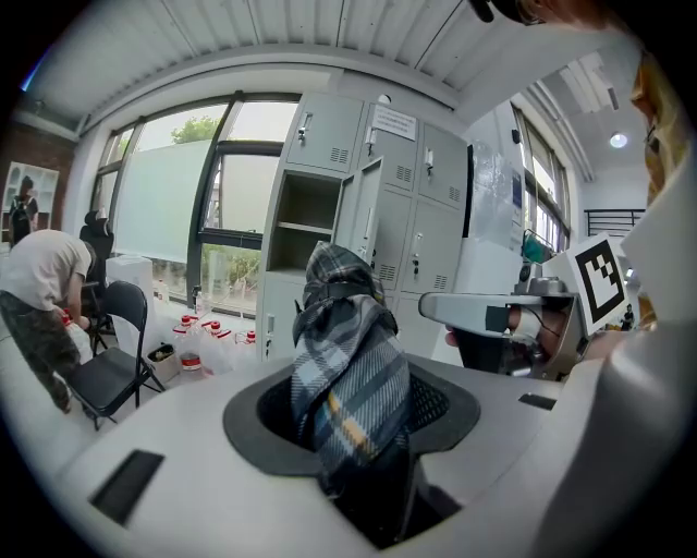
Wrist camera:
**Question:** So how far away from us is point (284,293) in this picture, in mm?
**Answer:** Maybe 654 millimeters.

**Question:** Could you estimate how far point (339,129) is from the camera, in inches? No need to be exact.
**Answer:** About 23 inches.

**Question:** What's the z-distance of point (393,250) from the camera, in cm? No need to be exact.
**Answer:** It's roughly 70 centimeters from the lens.

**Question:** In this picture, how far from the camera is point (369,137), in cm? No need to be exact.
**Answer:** About 60 centimeters from the camera.

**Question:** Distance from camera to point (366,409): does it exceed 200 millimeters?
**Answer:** No

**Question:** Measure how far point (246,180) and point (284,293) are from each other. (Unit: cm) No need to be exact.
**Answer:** About 132 centimeters apart.

